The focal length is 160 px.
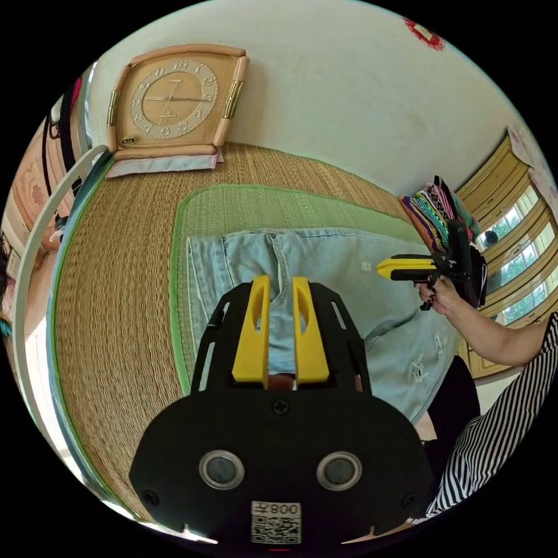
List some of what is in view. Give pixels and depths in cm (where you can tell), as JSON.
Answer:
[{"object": "striped sleeve", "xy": [506, 419]}, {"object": "white rail", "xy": [35, 249]}, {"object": "pink wall clock", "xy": [174, 99]}, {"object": "green mat", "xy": [244, 203], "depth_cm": 40.4}, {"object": "light blue jeans", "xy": [337, 261], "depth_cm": 41.4}, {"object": "woven straw mat", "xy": [116, 303]}]

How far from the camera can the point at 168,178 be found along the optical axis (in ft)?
1.156

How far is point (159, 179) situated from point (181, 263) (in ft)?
1.055

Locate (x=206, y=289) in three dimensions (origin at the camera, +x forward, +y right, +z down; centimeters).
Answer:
(25.9, -12.7, 0.8)

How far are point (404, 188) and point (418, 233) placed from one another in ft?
1.409

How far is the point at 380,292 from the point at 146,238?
24.59 inches

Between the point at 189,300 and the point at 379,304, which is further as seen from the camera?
the point at 379,304

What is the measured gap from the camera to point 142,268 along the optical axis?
24.8 centimetres

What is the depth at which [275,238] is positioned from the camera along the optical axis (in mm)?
343

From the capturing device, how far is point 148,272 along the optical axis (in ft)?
0.825

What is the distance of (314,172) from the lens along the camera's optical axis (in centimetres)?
62.9

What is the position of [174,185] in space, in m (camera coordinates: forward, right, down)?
(0.351, -0.304, -0.279)

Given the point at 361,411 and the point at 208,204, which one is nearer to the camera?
the point at 361,411

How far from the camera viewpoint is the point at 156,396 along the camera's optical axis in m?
0.177

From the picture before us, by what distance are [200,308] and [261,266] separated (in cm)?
13.9

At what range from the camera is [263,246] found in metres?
0.323

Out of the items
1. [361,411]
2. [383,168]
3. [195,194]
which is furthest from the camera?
[383,168]

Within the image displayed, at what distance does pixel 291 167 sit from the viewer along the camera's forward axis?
0.577 metres
